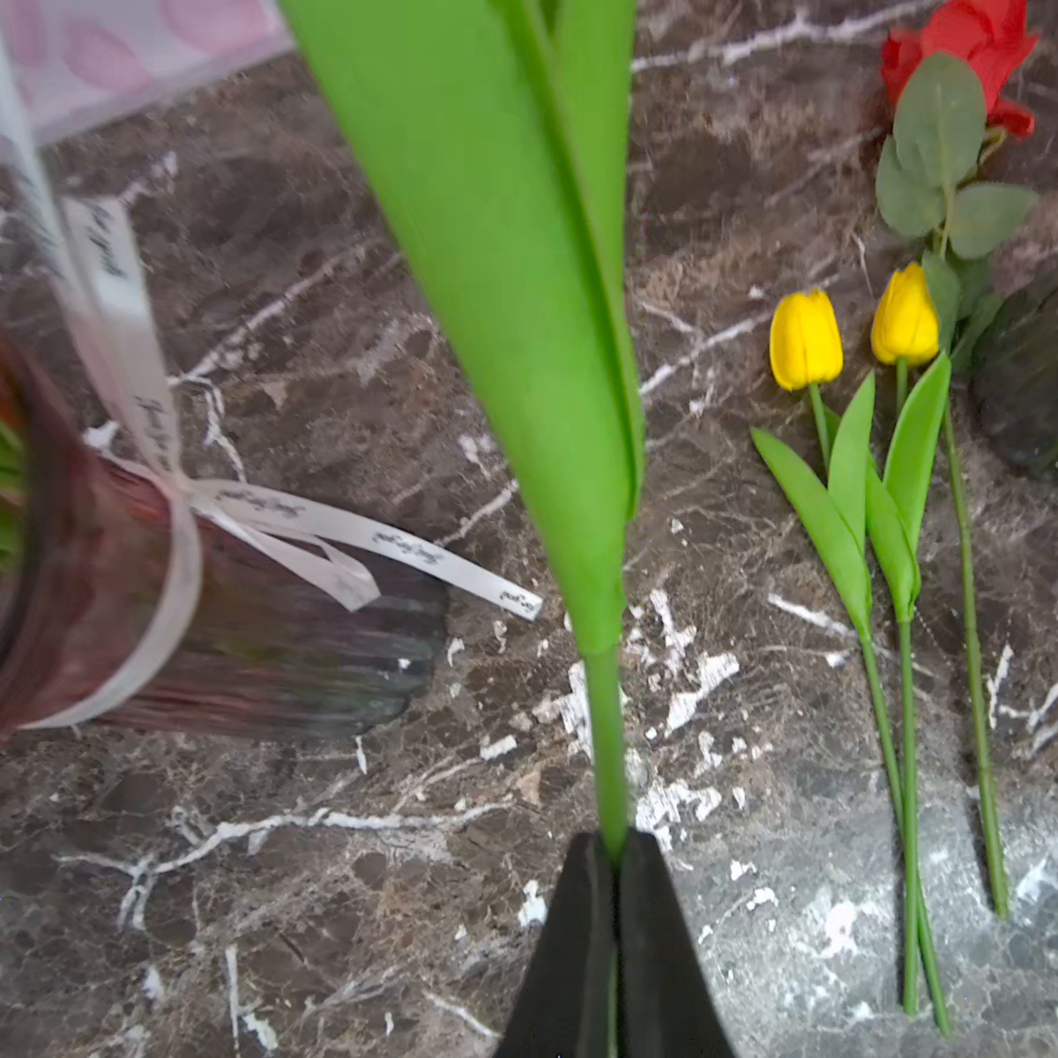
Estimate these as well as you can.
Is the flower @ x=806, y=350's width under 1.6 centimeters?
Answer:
no
